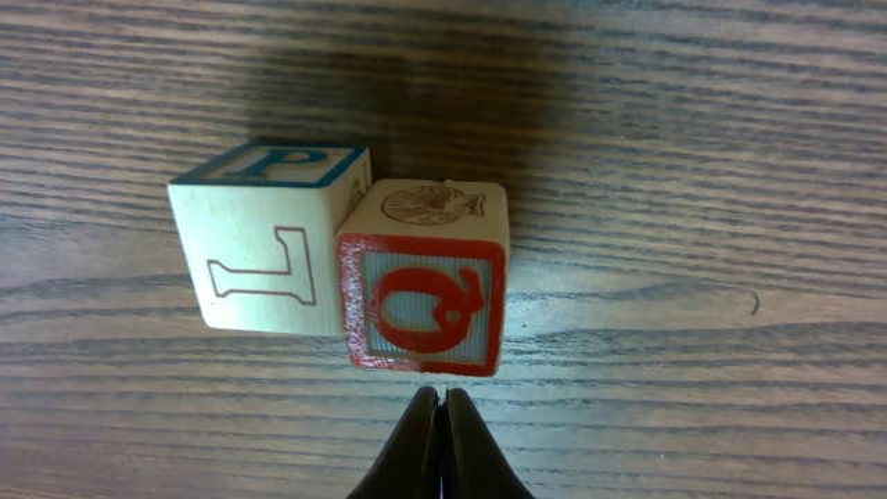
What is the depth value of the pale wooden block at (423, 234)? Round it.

8 cm.

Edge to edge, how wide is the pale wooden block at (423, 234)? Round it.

3 cm.

